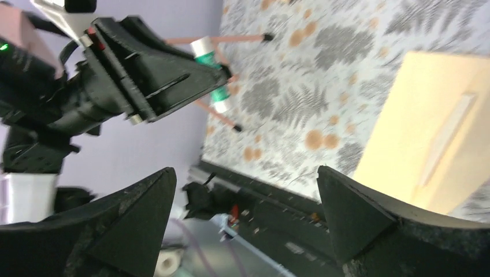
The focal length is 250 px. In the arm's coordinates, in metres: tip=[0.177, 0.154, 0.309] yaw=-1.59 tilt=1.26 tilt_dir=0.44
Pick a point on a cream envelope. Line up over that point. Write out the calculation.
Cream envelope: at (424, 164)
Spot straight below the gripper: (439, 173)
Gap right in the picture ≈ -0.016 m
Gap up in the picture ≈ 0.013 m
Picture right, in the arm's axes = (cos(yaw), sin(yaw)) = (cos(-1.59), sin(-1.59)) = (-0.019, -1.000)
Picture up, in the arm's axes = (-sin(yaw), cos(yaw)) = (1.000, -0.019)
Move = gap right · picture right + gap up · picture up = -0.016 · (-0.019, -1.000) + 0.013 · (1.000, -0.019) = (0.013, 0.016) m
Goal = tip + move = (0.177, 0.154) + (0.013, 0.016) = (0.190, 0.170) m
Distance to move = √(0.013² + 0.016²) = 0.021 m
Lined up before moving (within 0.02 m)? 0.021 ≥ 0.02, so no
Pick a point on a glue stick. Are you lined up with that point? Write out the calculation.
Glue stick: at (203, 48)
Spot straight below the gripper: (439, 173)
Gap right in the picture ≈ -0.076 m
Gap up in the picture ≈ 0.116 m
Picture right, in the arm's axes = (cos(yaw), sin(yaw)) = (cos(-1.59), sin(-1.59)) = (-0.019, -1.000)
Picture up, in the arm's axes = (-sin(yaw), cos(yaw)) = (1.000, -0.019)
Move = gap right · picture right + gap up · picture up = -0.076 · (-0.019, -1.000) + 0.116 · (1.000, -0.019) = (0.117, 0.074) m
Goal = tip + move = (0.177, 0.154) + (0.117, 0.074) = (0.294, 0.228) m
Distance to move = √(0.117² + 0.074²) = 0.138 m
Lined up (within 0.02 m)? 0.138 ≥ 0.02, so no
